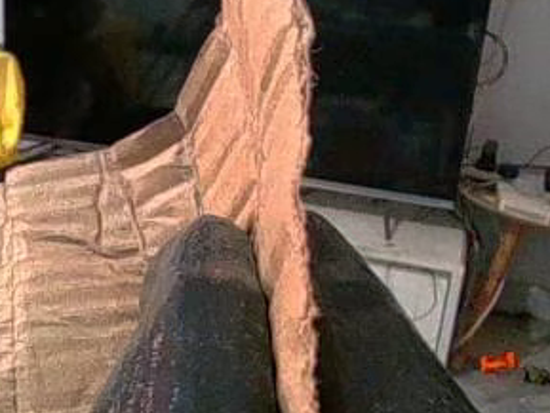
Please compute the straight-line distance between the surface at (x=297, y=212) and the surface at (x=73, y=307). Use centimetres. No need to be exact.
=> 7 cm
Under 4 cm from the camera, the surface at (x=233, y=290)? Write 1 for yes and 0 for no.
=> 0
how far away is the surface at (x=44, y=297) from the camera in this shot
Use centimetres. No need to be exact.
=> 13 cm
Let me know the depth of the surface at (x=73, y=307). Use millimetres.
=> 130 mm
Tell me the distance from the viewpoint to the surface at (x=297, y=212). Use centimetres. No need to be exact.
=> 7 cm
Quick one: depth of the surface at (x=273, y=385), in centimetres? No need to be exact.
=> 7 cm
